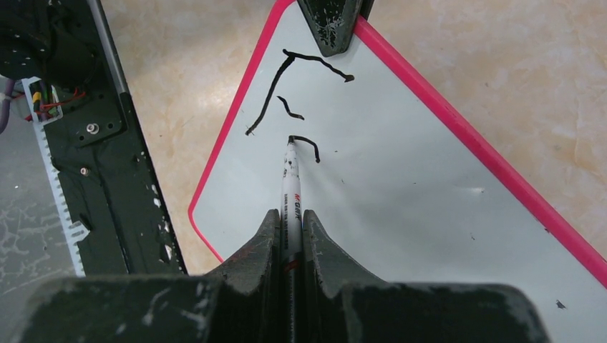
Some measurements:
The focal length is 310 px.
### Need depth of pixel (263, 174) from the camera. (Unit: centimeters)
21.7 cm

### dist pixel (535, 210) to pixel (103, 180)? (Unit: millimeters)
424 mm

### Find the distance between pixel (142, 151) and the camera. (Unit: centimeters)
37.8 cm

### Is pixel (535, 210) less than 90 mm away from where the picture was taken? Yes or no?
No

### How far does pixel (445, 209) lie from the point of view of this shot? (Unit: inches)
5.6 in

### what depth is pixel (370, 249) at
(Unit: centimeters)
18.9 cm

